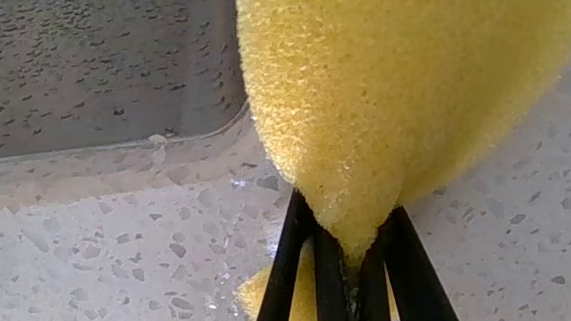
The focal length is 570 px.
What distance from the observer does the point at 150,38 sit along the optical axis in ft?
0.705

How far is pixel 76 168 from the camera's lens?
0.137 m

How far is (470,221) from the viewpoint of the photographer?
0.437 feet

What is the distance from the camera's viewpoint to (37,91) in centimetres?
18.8

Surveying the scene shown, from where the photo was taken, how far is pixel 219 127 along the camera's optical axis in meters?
0.147

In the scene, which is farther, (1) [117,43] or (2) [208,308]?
(1) [117,43]

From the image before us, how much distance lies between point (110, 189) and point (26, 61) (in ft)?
0.348

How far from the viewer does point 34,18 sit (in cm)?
25.3

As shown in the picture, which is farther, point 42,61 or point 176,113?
point 42,61

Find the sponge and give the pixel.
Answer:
[400,47]

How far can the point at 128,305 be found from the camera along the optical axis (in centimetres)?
14.4

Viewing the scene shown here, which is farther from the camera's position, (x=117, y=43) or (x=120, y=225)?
(x=117, y=43)

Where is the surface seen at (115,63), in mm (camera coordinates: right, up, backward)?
(-59, 33, -199)

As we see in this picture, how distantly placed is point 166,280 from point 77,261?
0.073 feet

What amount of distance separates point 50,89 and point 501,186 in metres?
0.143

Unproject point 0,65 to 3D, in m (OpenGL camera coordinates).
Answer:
(-0.106, 0.035, -0.212)

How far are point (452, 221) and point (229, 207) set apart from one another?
0.053m

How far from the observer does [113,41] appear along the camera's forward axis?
21.8cm
